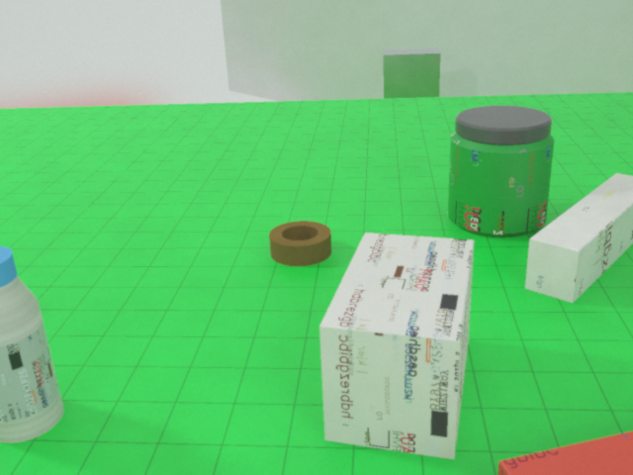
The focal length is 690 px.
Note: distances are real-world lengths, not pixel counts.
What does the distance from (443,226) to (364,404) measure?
1.021 ft

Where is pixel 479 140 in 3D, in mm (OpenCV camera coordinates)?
(139, -83, 588)

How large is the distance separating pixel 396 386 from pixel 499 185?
0.947 ft

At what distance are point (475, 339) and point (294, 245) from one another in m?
0.176

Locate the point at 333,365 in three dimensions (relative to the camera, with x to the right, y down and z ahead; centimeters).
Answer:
(0.9, 6.7, 36.2)

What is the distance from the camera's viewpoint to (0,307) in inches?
14.43

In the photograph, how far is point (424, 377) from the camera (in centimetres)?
35.0

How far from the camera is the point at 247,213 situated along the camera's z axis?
697mm

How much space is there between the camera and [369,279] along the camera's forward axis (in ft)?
1.300

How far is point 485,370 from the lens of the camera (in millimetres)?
439

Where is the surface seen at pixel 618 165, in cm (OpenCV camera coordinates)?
(34.0, -8.1, 77.8)

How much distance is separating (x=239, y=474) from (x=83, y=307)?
9.16 inches

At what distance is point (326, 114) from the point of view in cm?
104.6

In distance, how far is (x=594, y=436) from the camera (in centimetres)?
37.9

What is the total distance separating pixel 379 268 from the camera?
40.8cm

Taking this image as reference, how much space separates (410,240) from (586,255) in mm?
151

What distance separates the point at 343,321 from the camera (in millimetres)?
356
